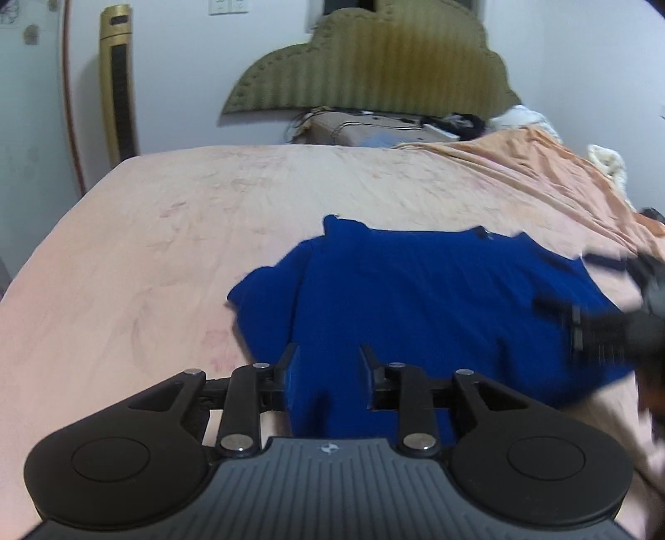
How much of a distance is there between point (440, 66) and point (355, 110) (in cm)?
60.9

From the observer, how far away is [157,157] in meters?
0.586

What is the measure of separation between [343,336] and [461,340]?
102mm

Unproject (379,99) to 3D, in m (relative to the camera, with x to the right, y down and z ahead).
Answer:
(0.243, -0.914, 1.398)

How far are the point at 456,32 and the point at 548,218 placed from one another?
1.514m

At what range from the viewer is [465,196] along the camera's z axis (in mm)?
534

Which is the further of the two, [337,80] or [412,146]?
[337,80]

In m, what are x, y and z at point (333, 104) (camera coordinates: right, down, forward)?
(0.008, -0.834, 1.335)

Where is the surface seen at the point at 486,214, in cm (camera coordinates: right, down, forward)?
(26.5, -11.0, 48.4)

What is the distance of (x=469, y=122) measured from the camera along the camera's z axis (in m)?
1.124

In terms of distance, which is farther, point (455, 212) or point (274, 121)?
point (274, 121)

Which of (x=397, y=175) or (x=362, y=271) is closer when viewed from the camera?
(x=362, y=271)

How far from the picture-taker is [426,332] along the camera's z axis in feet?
0.833

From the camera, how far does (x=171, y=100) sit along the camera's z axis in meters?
1.051

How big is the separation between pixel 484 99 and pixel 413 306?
78.90 inches

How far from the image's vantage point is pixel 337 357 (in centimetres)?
22.7

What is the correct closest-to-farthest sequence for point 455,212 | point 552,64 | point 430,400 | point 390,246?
point 430,400 < point 390,246 < point 455,212 < point 552,64

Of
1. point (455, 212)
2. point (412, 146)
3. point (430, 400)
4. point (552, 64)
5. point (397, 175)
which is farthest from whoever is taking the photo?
point (552, 64)

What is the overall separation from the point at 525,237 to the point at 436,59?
1.497 metres

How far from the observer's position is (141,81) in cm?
93.3

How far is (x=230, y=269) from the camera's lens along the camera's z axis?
31.0cm

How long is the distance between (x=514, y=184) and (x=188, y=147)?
129.3cm

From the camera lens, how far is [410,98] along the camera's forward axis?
144.9 cm
